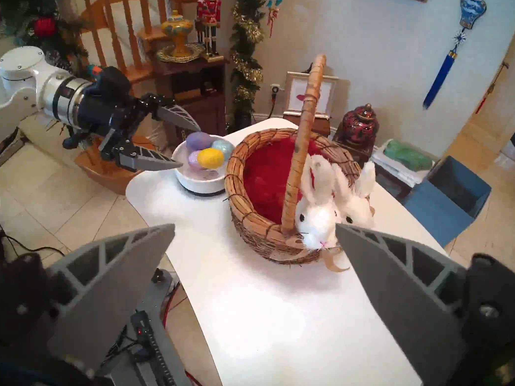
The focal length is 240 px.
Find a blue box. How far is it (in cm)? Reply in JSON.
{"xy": [460, 194], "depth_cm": 134.6}
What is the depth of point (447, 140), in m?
1.278
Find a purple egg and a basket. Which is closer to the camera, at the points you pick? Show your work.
Purple egg: at (197, 141), depth ≈ 49.3 cm
Basket: at (274, 242), depth ≈ 30.6 cm
Comparison: 30.6 < 49.3
Answer: basket
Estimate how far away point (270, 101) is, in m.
1.738
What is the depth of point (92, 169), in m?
1.267
